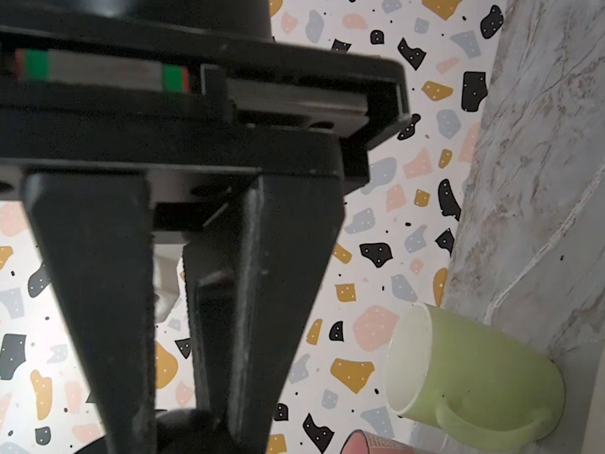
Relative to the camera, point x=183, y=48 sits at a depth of 8 centimeters.
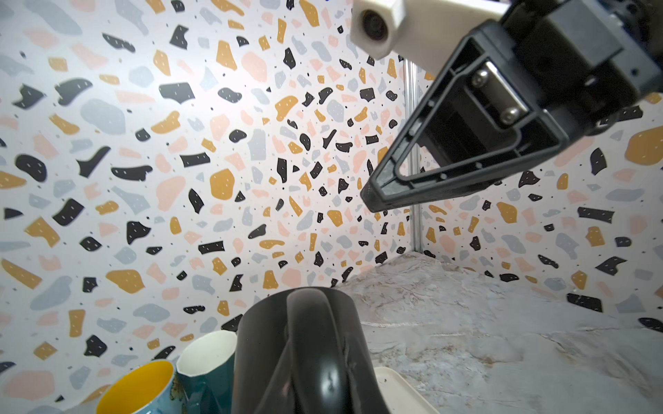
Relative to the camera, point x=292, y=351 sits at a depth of 7 centimeters.
